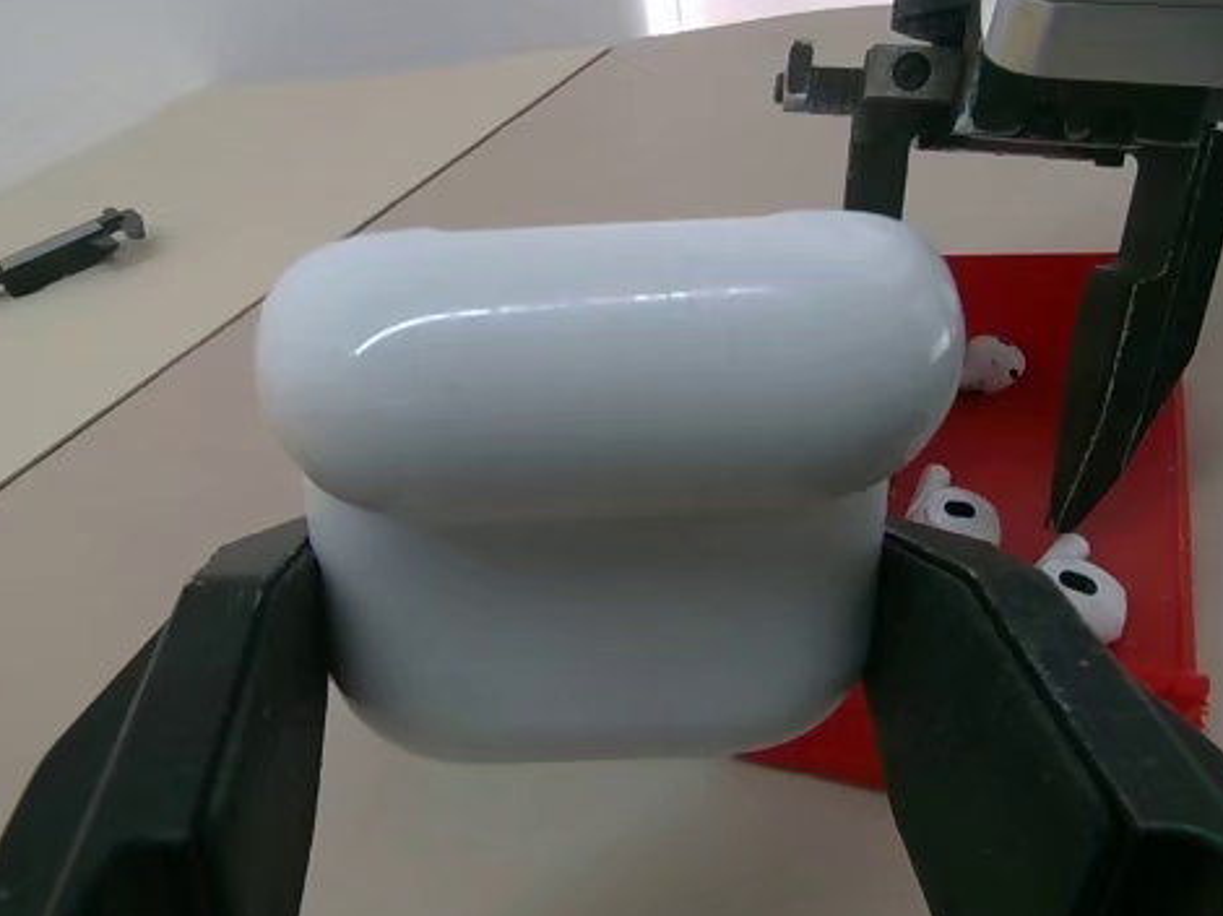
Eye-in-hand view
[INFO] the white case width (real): 4.7cm
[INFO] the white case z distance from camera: 7.5cm
